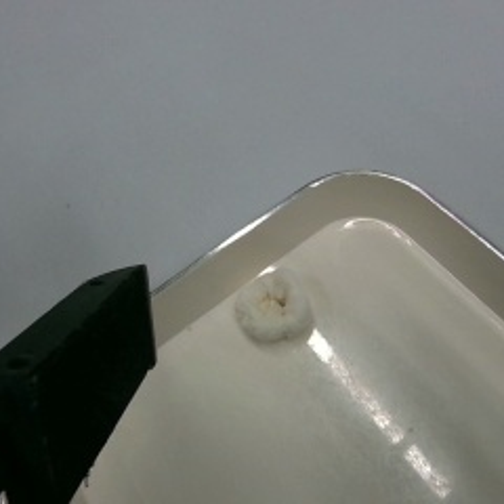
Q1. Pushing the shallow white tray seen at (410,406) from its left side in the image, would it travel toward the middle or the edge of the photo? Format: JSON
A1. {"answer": "the edge"}

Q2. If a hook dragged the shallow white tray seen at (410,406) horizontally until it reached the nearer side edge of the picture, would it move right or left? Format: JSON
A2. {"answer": "right"}

